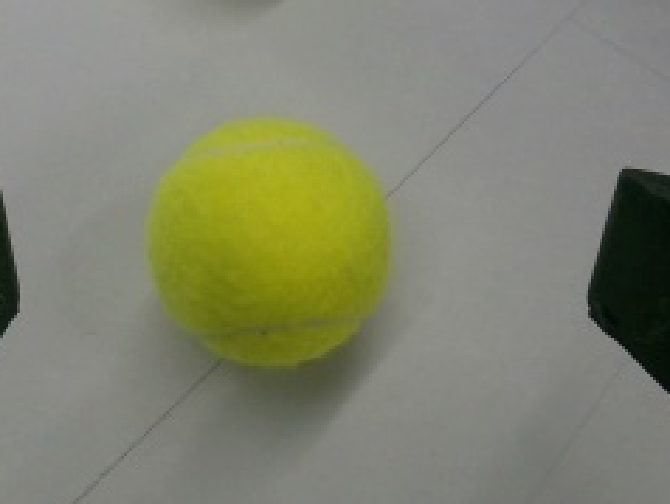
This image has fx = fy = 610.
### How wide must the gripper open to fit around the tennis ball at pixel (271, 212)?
6.1cm

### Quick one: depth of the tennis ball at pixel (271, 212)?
13.8cm

